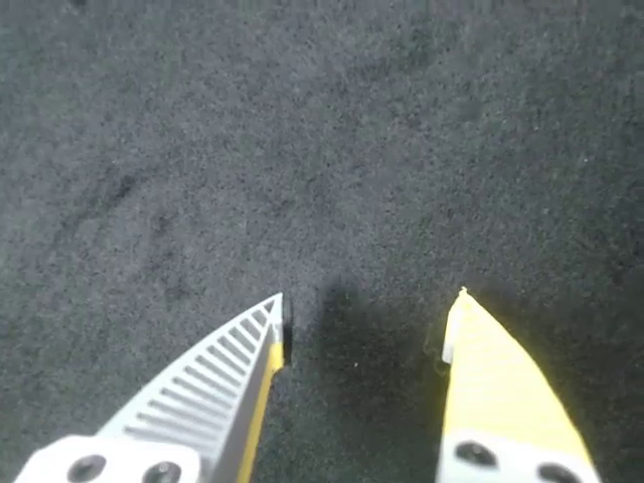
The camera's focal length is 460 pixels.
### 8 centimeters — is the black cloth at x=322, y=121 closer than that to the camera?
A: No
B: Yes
A: No

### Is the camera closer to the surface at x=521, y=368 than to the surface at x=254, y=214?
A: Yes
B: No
A: Yes

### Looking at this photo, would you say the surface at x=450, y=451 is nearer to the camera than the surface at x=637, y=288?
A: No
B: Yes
B: Yes

